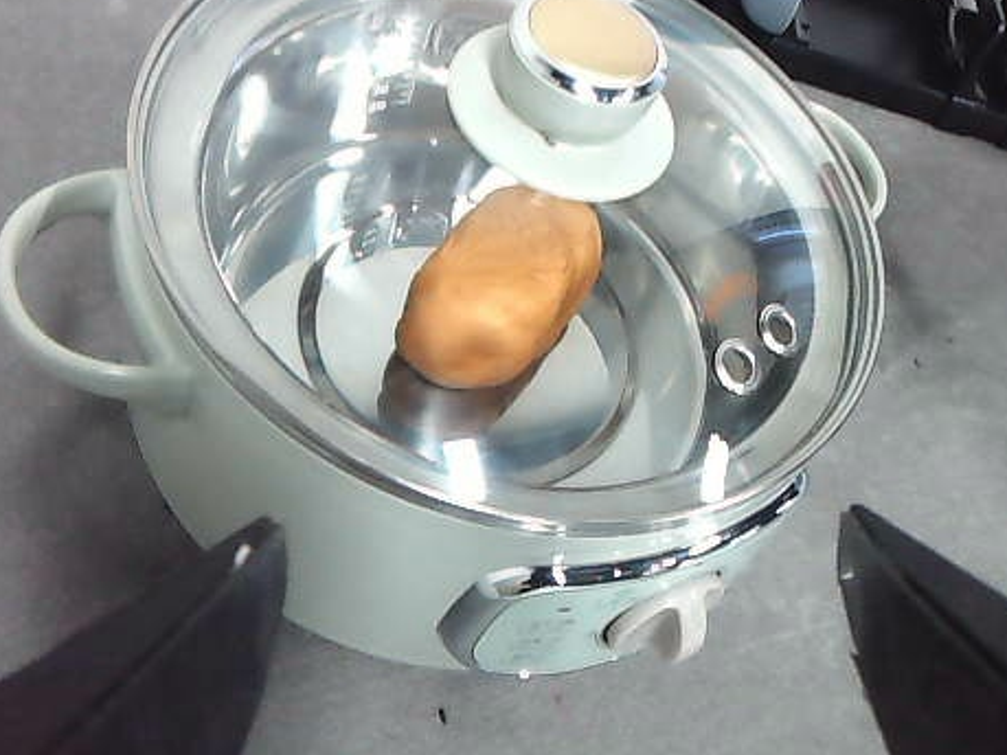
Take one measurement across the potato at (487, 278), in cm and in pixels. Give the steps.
Real span ≈ 5.3 cm
Endpoints: (438, 245), (562, 328)
Apparent span = √((562 - 438)² + (328 - 245)²) = 149 px
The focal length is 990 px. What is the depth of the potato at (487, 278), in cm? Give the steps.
Depth = focal length × real span / apparent span = 990 × 5.3 / 149 = 35.2 cm
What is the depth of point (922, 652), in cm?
10.1
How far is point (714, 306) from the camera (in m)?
0.41
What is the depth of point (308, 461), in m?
0.25
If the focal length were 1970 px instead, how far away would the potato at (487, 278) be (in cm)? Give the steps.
Depth = focal length × real span / apparent span = 1970 × 5.3 / 149 = 70.1 cm
